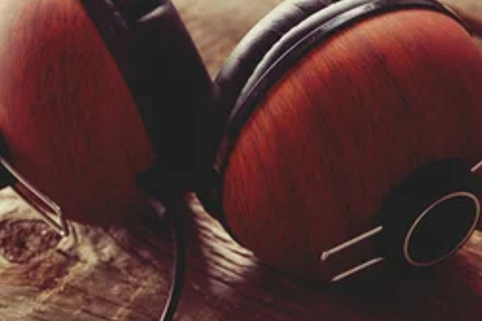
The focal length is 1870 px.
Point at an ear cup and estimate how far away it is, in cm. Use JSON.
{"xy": [344, 112], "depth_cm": 48.0}
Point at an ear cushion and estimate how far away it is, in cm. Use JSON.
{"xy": [139, 37], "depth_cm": 48.9}
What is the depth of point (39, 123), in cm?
49.3
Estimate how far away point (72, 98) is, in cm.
48.8
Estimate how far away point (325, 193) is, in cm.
48.6
